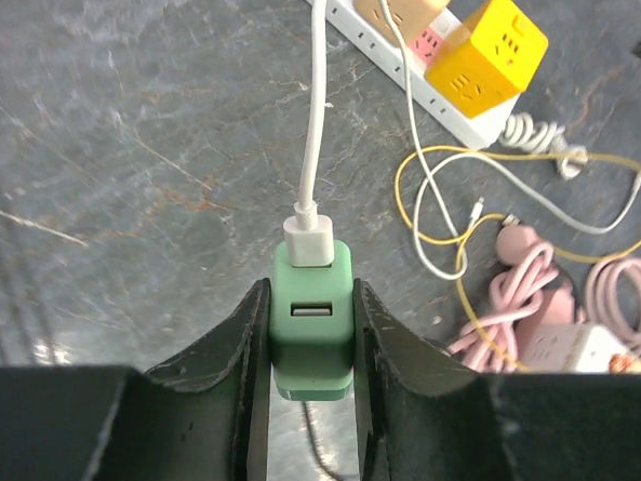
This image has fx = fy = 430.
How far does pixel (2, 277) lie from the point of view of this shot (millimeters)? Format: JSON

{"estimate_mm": 252}

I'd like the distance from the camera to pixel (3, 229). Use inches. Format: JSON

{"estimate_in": 10.0}

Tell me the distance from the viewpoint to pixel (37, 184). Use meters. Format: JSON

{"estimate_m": 0.265}

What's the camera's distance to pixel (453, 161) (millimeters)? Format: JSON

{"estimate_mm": 393}

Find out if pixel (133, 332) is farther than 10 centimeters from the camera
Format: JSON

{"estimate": true}

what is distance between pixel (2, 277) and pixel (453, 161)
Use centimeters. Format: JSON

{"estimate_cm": 35.8}

